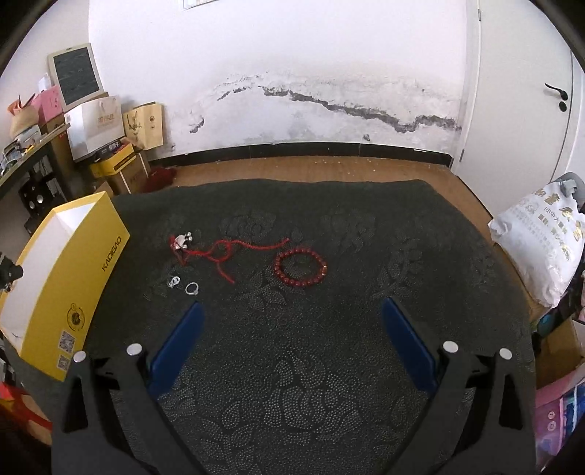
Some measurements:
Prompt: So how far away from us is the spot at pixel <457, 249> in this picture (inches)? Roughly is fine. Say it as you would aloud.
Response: twelve inches

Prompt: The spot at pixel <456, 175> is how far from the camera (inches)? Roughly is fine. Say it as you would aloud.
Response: fifty-four inches

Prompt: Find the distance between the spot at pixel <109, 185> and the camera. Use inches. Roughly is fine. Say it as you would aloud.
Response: thirty-nine inches

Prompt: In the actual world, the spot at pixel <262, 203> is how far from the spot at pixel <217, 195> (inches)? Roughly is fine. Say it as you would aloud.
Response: four inches

